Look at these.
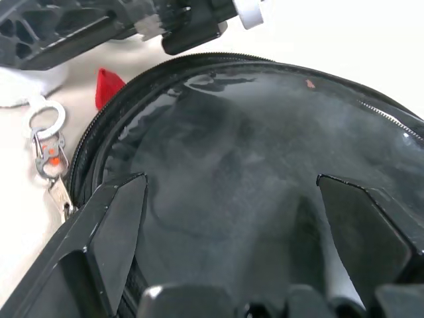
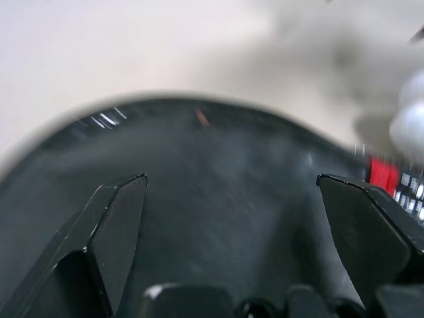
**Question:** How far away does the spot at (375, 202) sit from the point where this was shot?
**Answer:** Its depth is about 0.069 m.

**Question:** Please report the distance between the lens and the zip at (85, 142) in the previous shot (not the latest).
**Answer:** About 0.111 m.

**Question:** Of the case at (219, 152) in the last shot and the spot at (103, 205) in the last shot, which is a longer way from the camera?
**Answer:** The farther one is the case at (219, 152) in the last shot.

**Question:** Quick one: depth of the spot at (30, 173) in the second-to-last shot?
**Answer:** About 0.114 m from the camera.

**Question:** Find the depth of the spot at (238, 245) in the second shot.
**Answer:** Maybe 0.097 m.

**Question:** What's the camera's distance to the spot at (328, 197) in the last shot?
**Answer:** It's about 0.095 m away.

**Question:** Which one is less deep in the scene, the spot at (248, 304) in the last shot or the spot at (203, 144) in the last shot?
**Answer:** the spot at (248, 304) in the last shot

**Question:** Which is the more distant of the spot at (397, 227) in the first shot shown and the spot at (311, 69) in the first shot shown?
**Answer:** I think the spot at (311, 69) in the first shot shown.

